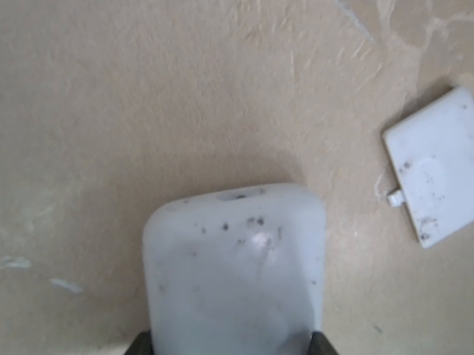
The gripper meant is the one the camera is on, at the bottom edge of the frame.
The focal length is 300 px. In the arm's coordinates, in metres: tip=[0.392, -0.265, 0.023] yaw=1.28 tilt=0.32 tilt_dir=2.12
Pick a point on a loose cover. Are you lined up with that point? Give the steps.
Loose cover: pixel (440, 171)
Where the gripper would land: (228, 351)
Gap right in the picture ~ 0.078 m
Gap up in the picture ~ 0.049 m
Picture right, in the arm's axes = (cos(yaw), sin(yaw)) = (cos(1.28), sin(1.28)) = (0.287, 0.958)
Picture up, in the arm's axes = (-sin(yaw), cos(yaw)) = (-0.958, 0.287)
Move = gap right * picture right + gap up * picture up = 0.078 * (0.287, 0.958) + 0.049 * (-0.958, 0.287) = (-0.025, 0.089) m
New position = tip + move = (0.392, -0.265) + (-0.025, 0.089) = (0.367, -0.176) m
Length of the move = sqrt((-0.025)**2 + 0.089**2) = 0.092 m
Lined up (within 0.02 m)? 0.092 >= 0.02, so no
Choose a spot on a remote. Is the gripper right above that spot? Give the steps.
Remote: pixel (231, 289)
Where the gripper would land: (228, 351)
Gap right in the picture ~ -0.001 m
Gap up in the picture ~ 0.024 m
Picture right, in the arm's axes = (cos(yaw), sin(yaw)) = (cos(1.28), sin(1.28)) = (0.287, 0.958)
Picture up, in the arm's axes = (-sin(yaw), cos(yaw)) = (-0.958, 0.287)
Move = gap right * picture right + gap up * picture up = -0.001 * (0.287, 0.958) + 0.024 * (-0.958, 0.287) = (-0.023, 0.006) m
New position = tip + move = (0.392, -0.265) + (-0.023, 0.006) = (0.369, -0.259) m
Length of the move = sqrt((-0.023)**2 + 0.006**2) = 0.024 m
Lined up (within 0.02 m)? 0.024 >= 0.02, so no
